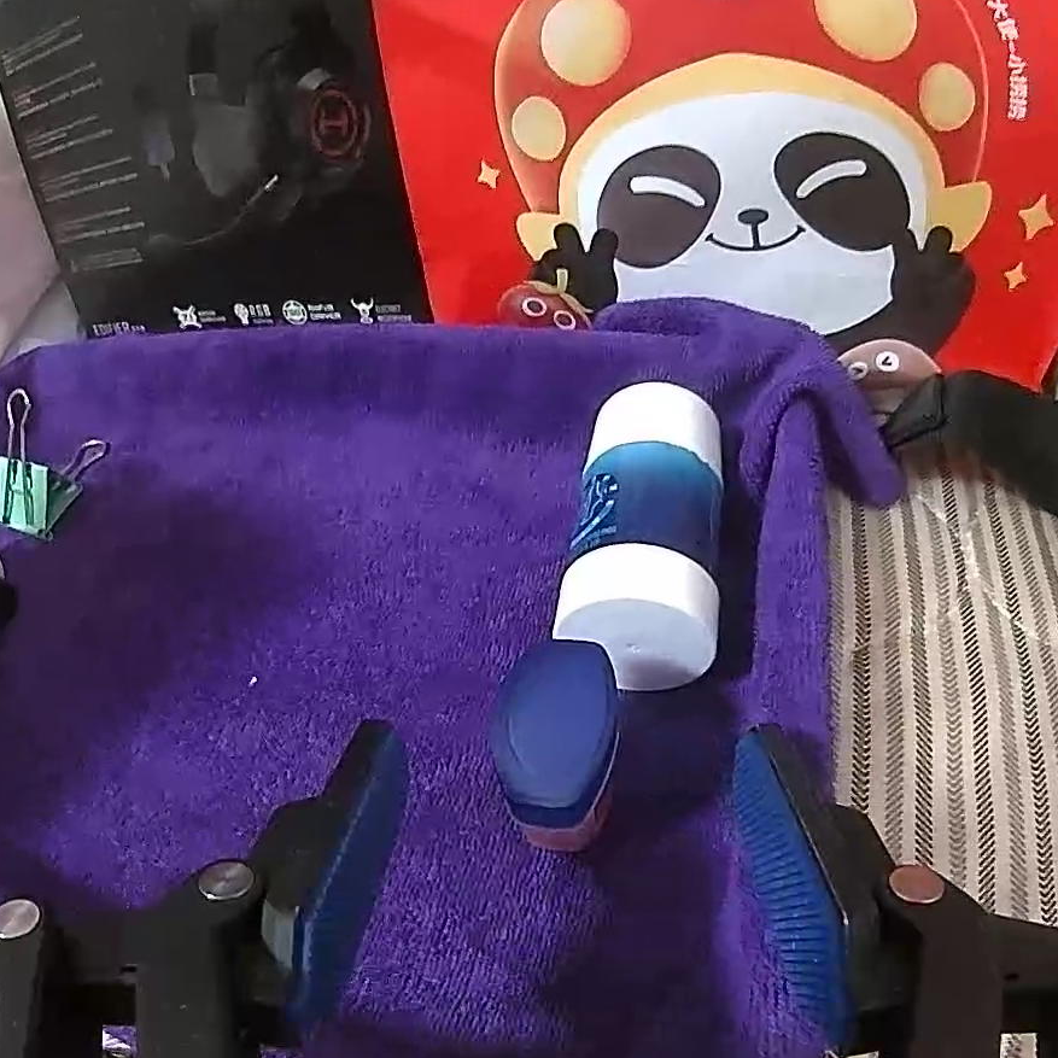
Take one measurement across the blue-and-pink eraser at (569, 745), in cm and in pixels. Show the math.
Real size ≈ 2.3 cm
Endpoints: (490, 737), (617, 750)
Apparent size = √((617 − 490)² + (750 − 737)²) = 128 px
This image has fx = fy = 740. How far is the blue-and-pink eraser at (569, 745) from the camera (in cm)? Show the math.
Distance from the camera = focal length × real size / apparent size = 740 × 2.3 / 128 = 13.3 cm
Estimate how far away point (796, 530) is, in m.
0.163
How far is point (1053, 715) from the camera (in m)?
0.159
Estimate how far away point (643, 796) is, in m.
0.152
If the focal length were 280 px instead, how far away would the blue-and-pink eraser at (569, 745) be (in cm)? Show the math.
Distance from the camera = focal length × real size / apparent size = 280 × 2.3 / 128 = 5.0 cm
